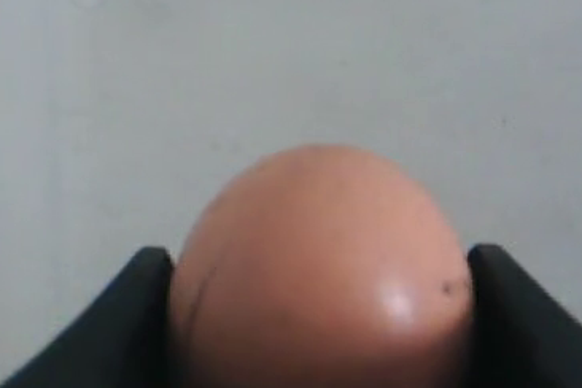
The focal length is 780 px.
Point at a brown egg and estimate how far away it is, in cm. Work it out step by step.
Location: (320, 287)
Endpoints: (170, 327), (468, 327)
Size in the image = 468 − 170 = 298 px
Actual size ≈ 3.8 cm
Distance = focal length × actual size ÷ size in the image = 780 × 3.8 ÷ 298 = 9.9 cm
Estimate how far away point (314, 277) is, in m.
0.10
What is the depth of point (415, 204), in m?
0.11
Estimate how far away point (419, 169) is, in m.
0.27
